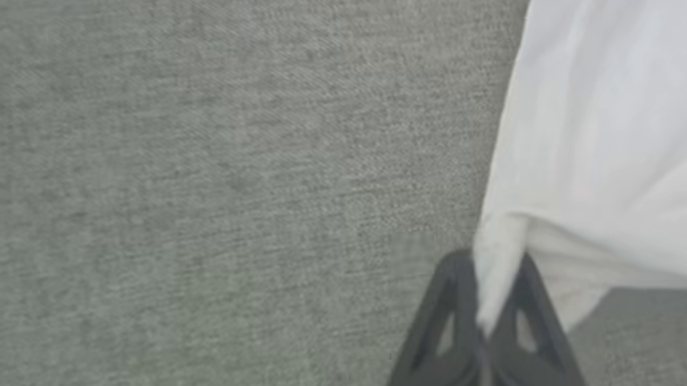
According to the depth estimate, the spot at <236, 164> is 5.9 inches from the camera.
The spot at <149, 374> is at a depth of 5.4 inches.
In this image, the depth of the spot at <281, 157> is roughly 5.8 inches.
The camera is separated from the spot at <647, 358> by 5.0 inches.
